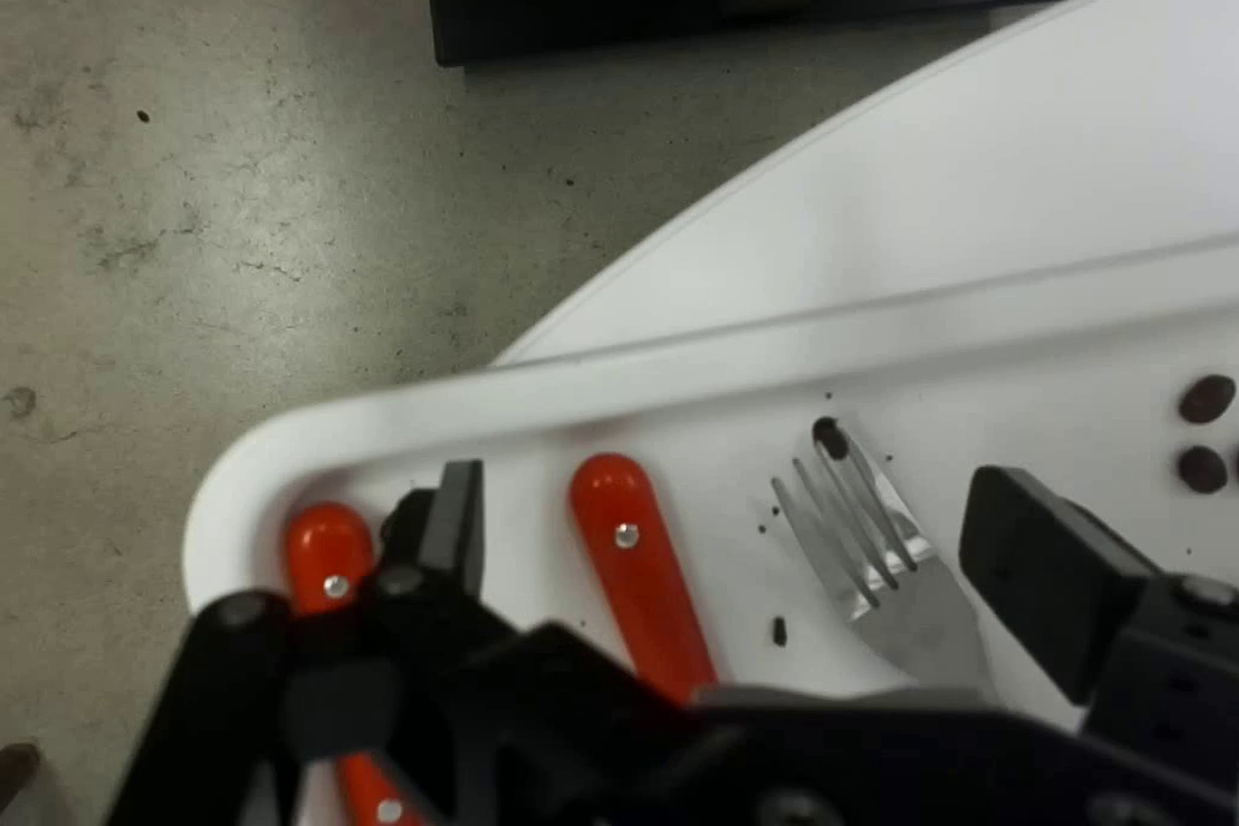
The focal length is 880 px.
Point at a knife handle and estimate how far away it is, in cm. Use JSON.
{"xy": [615, 509], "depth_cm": 17.9}
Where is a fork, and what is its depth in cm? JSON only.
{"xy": [887, 581], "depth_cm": 19.1}
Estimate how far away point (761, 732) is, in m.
0.091
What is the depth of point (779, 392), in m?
0.188
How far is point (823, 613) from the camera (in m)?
0.194
